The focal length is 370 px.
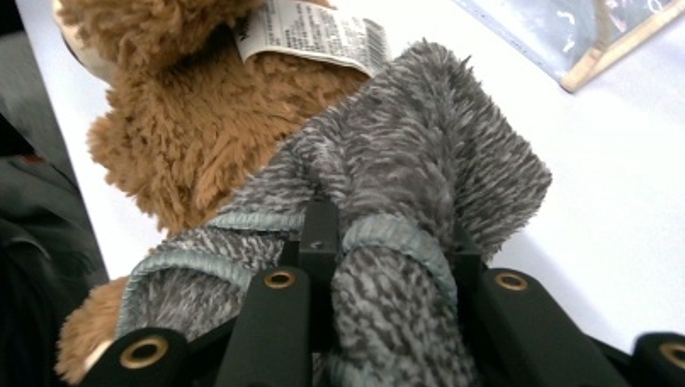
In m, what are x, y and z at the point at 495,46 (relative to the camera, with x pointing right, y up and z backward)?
(0.110, 0.106, -0.266)

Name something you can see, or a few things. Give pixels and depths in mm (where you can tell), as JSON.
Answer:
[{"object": "bear", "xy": [187, 124]}, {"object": "garment", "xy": [418, 150], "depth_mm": 90}]

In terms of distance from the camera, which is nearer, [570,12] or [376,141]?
[376,141]

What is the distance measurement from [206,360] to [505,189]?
0.083m

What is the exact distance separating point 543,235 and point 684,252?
67mm

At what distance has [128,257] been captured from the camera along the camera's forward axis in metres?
0.217

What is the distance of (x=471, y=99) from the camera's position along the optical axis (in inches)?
4.05

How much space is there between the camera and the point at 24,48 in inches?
52.33

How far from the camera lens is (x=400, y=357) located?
2.28 inches

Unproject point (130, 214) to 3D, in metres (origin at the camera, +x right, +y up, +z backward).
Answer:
(-0.134, -0.013, -0.230)

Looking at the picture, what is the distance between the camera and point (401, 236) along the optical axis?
73 millimetres

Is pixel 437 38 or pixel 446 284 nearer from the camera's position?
pixel 446 284

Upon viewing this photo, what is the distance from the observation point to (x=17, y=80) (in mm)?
1262

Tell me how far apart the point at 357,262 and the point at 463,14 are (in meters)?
0.275

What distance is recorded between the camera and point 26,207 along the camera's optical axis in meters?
0.338

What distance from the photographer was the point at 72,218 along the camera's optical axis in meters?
0.339

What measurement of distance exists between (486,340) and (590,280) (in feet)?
0.532

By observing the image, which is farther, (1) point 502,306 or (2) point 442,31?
(2) point 442,31
